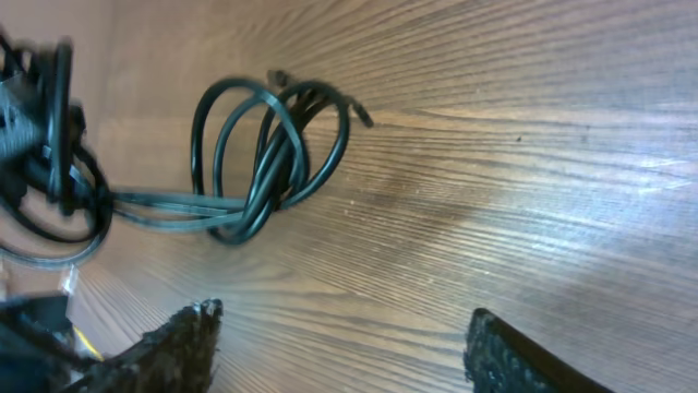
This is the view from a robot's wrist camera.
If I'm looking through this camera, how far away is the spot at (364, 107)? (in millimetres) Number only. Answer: 325
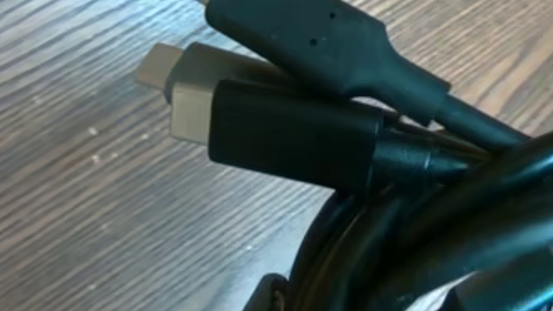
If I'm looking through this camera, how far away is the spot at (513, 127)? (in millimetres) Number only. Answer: 259
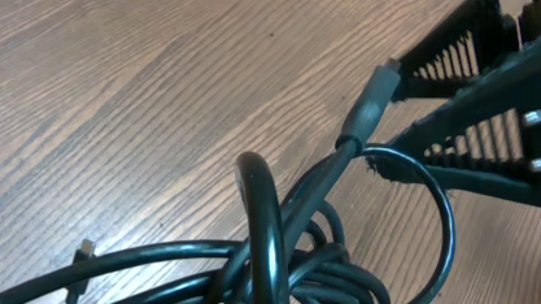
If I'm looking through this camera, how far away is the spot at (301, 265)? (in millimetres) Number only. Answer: 120
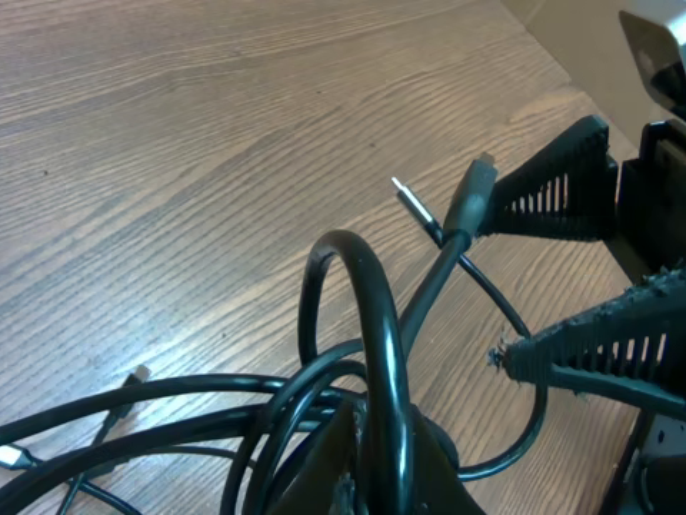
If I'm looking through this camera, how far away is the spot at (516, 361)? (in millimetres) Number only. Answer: 153
